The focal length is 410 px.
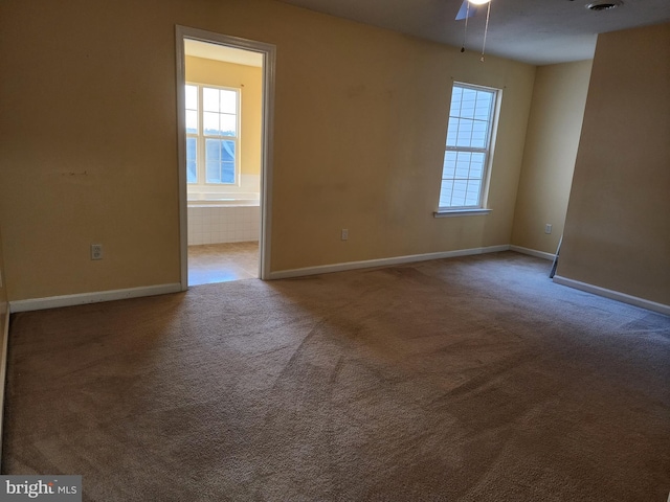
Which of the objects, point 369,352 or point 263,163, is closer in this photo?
point 369,352

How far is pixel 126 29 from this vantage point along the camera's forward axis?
9.62 ft

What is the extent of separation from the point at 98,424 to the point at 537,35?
15.4 ft

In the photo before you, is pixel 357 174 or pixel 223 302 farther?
pixel 357 174

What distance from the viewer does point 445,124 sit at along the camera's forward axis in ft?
15.8

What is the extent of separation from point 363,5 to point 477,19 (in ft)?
3.40

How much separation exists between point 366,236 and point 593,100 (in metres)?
2.58

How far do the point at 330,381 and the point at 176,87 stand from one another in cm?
250

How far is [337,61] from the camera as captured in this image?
3893mm

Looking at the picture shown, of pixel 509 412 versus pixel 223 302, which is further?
pixel 223 302

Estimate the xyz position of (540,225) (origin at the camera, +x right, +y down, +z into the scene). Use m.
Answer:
(2.77, -0.35, 5.54)

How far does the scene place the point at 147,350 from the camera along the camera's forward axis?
2.51 m

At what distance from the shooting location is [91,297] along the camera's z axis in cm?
317

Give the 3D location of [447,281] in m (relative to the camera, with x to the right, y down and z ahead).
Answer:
(1.17, 0.32, 4.28)

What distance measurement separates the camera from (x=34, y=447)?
1.68m

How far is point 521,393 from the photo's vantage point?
2.31 metres

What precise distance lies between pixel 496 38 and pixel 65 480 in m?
4.83

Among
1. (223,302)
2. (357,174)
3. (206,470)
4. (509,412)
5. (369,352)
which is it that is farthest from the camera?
(357,174)

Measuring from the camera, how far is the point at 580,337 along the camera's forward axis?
3.11 metres

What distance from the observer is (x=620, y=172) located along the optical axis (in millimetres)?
3871

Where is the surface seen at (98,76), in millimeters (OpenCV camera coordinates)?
(-1670, -1233, 2904)

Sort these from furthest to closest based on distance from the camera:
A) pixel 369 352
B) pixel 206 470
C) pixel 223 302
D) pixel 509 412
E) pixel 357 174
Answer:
pixel 357 174 → pixel 223 302 → pixel 369 352 → pixel 509 412 → pixel 206 470

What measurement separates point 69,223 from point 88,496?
2146 mm
